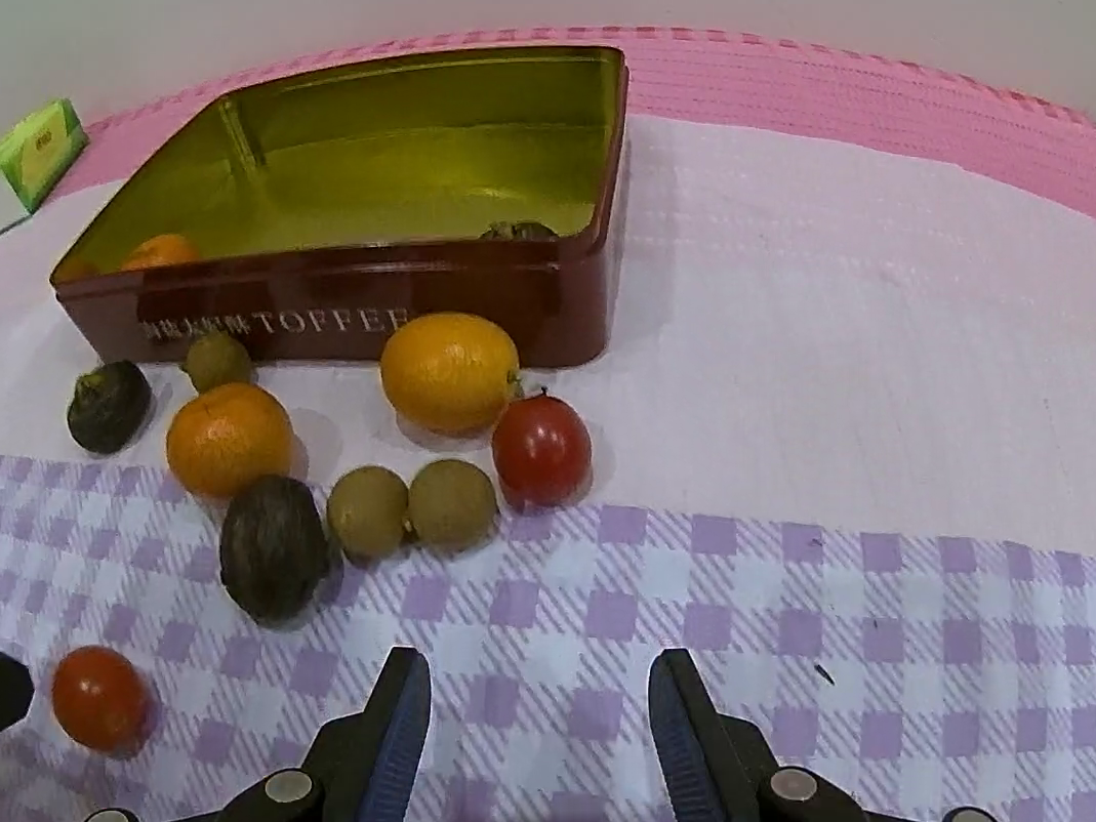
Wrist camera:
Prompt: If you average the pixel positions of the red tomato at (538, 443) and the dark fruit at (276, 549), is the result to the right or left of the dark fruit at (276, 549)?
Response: right

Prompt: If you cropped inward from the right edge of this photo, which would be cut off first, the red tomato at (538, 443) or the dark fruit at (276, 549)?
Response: the red tomato

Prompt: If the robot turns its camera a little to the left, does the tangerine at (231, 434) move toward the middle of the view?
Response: yes

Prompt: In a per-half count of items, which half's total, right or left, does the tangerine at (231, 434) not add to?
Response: right

